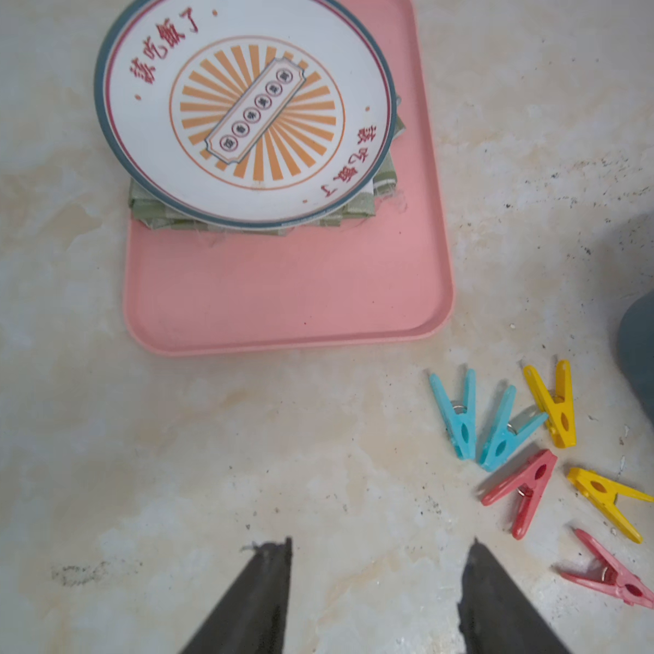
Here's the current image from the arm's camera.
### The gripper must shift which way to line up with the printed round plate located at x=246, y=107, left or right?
left

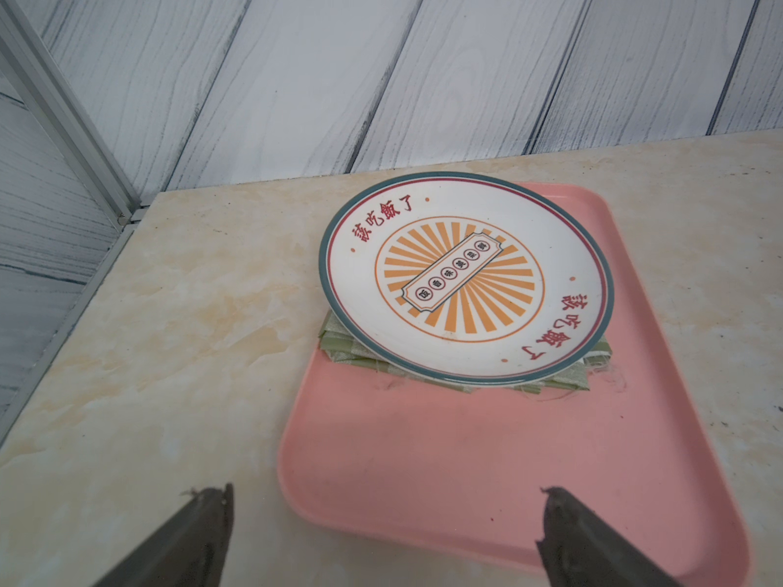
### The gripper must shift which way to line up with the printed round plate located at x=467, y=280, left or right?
right

